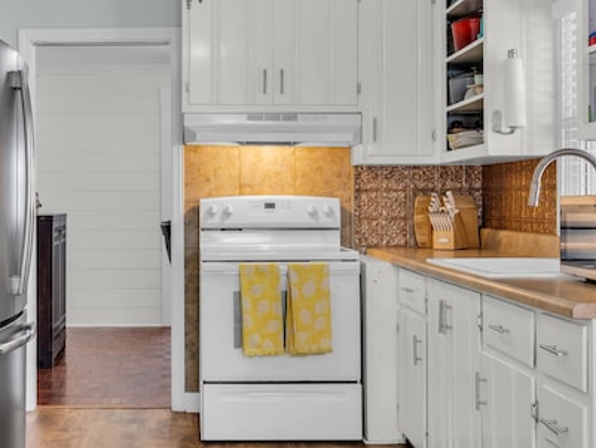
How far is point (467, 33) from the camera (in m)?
3.856
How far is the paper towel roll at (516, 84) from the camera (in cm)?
330.5
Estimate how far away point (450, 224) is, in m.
4.078
